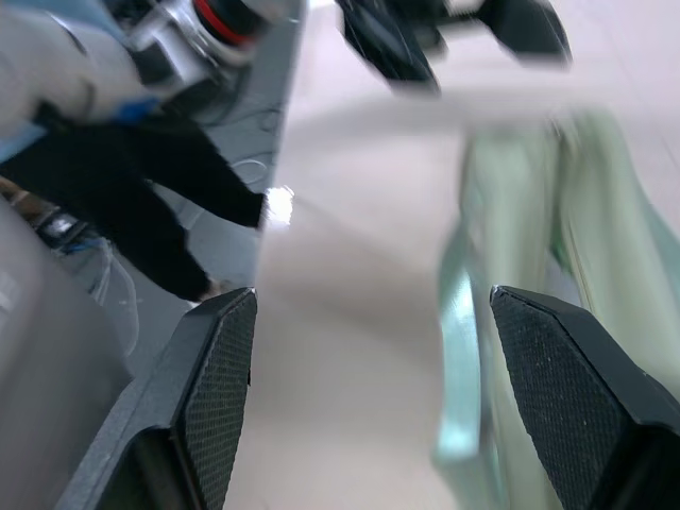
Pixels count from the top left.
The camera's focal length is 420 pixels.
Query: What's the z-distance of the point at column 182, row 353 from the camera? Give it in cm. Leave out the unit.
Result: 6.9
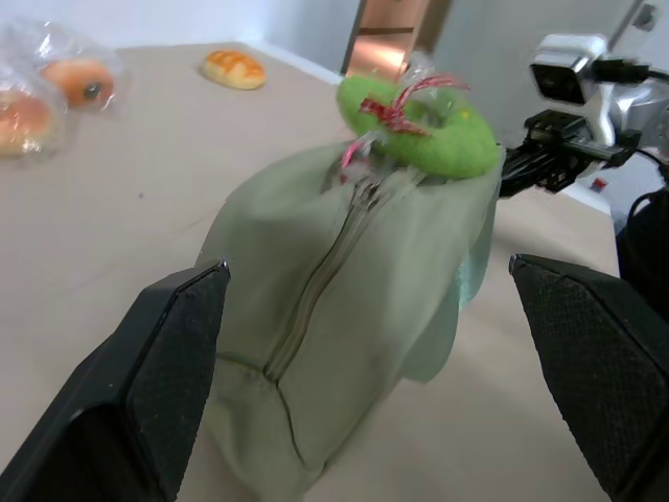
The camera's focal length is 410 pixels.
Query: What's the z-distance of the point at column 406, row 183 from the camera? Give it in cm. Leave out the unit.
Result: 16.3
